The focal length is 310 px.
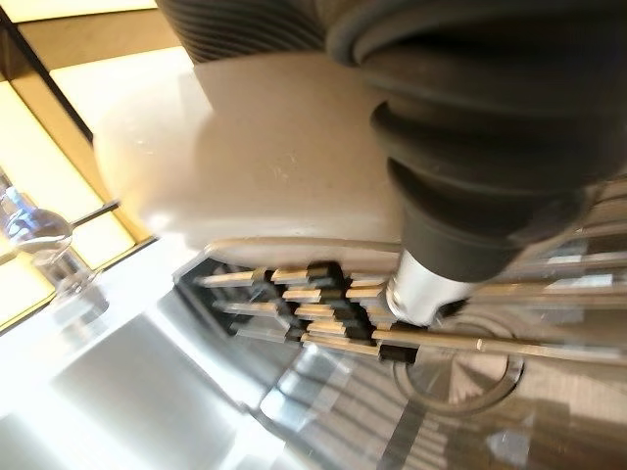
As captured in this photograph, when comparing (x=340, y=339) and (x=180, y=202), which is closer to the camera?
(x=180, y=202)

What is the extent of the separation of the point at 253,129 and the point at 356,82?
0.121 feet

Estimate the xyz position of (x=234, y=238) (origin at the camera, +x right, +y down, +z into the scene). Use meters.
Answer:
(-0.035, -0.006, 0.126)

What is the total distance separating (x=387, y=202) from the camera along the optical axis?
0.324ft

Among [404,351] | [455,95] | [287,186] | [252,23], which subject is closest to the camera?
[455,95]

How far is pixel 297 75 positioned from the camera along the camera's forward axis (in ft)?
0.27

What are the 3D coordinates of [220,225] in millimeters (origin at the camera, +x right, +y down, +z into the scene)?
(-39, -11, 120)

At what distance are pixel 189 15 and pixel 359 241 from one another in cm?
8.3

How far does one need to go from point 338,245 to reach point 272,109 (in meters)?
0.06

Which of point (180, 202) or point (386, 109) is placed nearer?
point (386, 109)

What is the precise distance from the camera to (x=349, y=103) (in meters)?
0.08

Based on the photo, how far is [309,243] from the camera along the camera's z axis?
126mm

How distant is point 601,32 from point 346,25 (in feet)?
0.12

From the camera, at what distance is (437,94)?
52mm

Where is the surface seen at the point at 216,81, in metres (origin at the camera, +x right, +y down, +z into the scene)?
(-0.031, -0.051, 0.092)

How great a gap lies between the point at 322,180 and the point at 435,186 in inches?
1.63

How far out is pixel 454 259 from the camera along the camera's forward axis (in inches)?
3.36

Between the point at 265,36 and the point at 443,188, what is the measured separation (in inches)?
2.24

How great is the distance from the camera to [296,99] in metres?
0.09

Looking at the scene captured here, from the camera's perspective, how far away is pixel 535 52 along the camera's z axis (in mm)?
44

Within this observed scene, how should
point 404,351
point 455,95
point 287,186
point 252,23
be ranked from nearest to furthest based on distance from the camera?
point 455,95, point 252,23, point 287,186, point 404,351

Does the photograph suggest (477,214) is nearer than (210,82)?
Yes

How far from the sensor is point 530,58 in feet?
0.15
